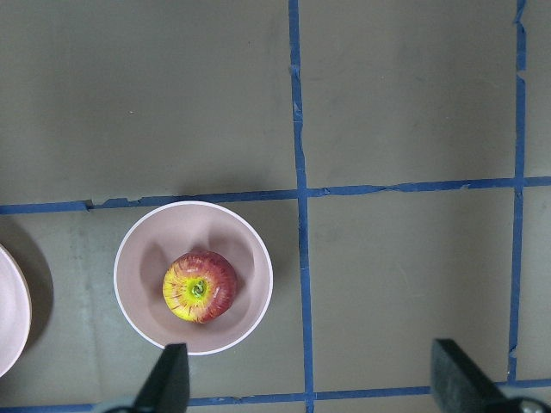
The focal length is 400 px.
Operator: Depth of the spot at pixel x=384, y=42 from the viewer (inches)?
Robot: 16 in
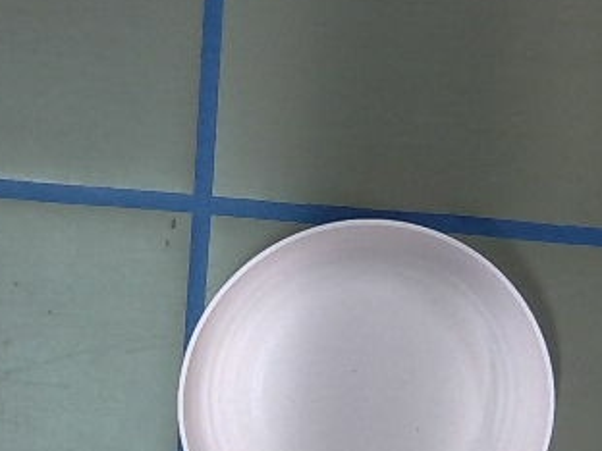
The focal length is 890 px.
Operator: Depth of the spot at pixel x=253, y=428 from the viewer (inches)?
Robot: 19 in
